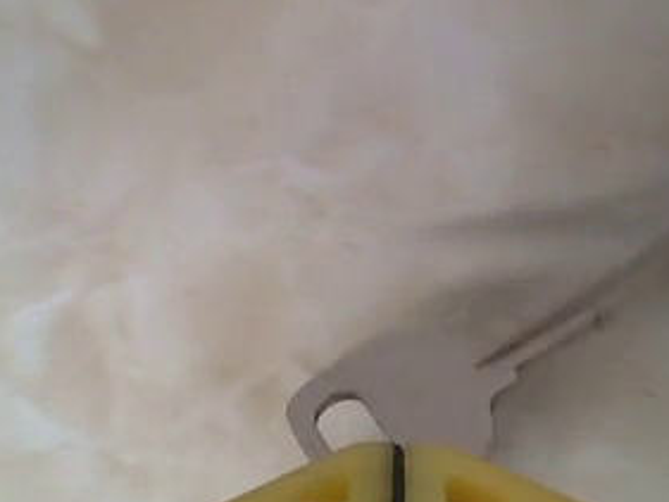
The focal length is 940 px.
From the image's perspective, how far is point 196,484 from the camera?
17.0 centimetres

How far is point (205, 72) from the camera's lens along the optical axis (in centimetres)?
16.6

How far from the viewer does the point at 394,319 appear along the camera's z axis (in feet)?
0.471

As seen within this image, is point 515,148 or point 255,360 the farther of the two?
point 255,360

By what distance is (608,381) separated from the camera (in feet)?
0.404

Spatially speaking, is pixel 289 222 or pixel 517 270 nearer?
pixel 517 270

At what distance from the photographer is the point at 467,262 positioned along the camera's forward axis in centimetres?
13.5

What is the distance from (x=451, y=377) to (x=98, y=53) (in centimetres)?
9.7

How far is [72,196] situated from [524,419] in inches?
4.07

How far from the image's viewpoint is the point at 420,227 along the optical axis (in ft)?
0.460

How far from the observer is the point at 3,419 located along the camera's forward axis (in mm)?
204

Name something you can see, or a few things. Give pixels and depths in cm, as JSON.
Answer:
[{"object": "key", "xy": [444, 388], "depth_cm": 13.8}]

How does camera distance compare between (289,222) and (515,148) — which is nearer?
(515,148)

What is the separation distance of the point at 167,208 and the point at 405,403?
59 millimetres

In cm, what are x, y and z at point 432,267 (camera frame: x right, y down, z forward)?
(1.4, 0.2, 13.9)

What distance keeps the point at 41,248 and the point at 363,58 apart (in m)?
0.087

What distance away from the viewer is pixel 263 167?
159 millimetres

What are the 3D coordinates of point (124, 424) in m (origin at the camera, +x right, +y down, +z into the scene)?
(-0.039, 0.032, 0.181)
